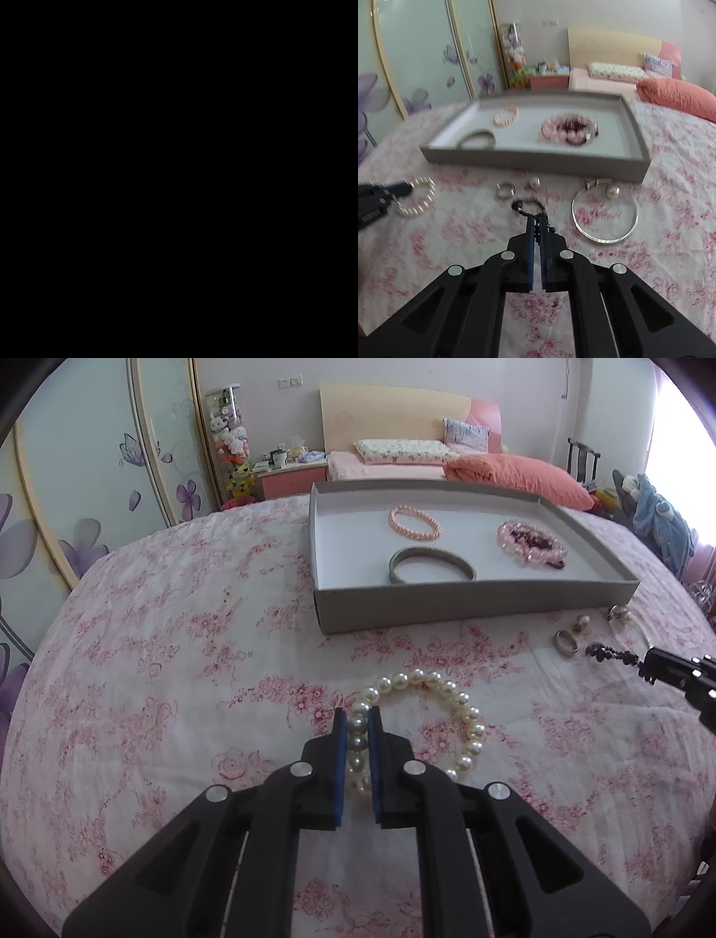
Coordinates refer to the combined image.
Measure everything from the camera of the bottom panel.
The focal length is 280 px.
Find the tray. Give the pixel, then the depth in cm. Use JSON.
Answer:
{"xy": [470, 609], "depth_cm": 16.6}

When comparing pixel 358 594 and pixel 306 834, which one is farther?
pixel 358 594

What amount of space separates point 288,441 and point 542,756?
2.238 meters

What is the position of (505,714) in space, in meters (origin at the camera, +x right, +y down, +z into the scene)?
(0.080, 0.036, 0.131)

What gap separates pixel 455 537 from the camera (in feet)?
0.802

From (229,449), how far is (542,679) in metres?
2.105

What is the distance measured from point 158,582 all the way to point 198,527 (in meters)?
0.121

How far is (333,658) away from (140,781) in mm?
140

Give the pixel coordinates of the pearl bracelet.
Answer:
(429, 719)

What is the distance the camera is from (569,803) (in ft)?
0.307

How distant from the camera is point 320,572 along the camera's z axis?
207mm

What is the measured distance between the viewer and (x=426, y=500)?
0.958 feet

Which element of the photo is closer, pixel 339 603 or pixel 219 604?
pixel 339 603

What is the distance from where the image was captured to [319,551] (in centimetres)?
22.7

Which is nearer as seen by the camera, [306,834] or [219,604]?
[306,834]

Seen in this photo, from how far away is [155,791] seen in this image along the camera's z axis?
0.103m

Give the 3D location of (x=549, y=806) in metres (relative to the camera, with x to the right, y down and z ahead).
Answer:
(0.096, 0.079, 0.096)

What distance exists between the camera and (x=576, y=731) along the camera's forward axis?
0.389 feet

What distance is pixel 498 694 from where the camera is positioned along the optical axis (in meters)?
0.139
